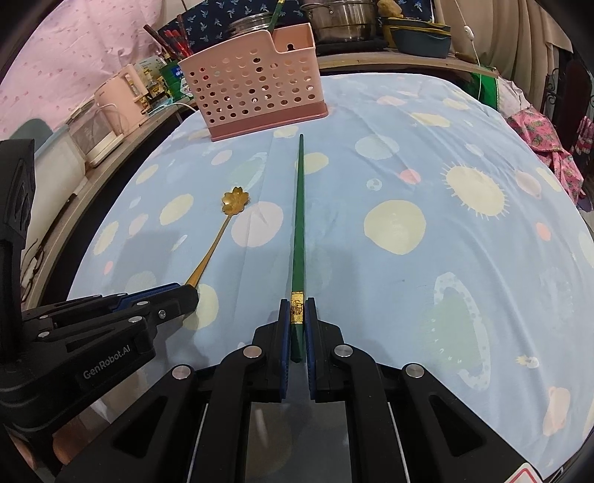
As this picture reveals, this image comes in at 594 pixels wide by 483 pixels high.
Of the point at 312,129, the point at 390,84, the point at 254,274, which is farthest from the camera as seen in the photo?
the point at 390,84

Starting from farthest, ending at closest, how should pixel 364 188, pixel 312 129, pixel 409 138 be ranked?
pixel 312 129 → pixel 409 138 → pixel 364 188

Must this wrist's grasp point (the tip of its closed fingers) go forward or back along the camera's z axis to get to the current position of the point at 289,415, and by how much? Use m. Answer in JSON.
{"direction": "back", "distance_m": 0.032}

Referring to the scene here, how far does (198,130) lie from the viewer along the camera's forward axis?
1.188 feet

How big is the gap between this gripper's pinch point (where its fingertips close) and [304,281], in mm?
21

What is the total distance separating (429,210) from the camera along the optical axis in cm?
15.1

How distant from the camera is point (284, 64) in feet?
0.720

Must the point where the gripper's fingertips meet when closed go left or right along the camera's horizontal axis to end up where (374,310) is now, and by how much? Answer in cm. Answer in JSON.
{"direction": "right", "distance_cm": 4.2}

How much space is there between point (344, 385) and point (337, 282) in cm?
7.6

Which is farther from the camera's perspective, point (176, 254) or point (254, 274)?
point (176, 254)

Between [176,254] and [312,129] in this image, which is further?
[312,129]

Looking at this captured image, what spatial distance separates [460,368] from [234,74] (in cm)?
36.4

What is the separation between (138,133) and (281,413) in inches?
28.28

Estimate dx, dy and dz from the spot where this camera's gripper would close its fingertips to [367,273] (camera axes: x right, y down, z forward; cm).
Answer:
(4.1, -2.2, 0.6)

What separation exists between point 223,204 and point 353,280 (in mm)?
139

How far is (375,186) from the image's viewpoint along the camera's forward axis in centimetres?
17.7

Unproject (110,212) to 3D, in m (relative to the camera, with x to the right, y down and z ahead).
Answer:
(-0.323, -0.064, 0.293)

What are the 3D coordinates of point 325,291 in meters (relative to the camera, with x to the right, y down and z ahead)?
(0.016, 0.025, 0.136)

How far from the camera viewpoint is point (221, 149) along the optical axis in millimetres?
285

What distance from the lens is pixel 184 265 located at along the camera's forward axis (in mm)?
176

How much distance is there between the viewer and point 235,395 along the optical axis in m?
0.055

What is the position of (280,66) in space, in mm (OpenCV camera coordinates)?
(-22, -231, 221)

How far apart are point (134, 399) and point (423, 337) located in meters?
0.203

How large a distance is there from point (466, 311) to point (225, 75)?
1.150 feet

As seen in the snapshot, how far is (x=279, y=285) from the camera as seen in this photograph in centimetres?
14.5

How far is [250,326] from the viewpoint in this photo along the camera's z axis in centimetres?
13.3

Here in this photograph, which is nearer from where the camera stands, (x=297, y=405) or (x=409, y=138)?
(x=297, y=405)
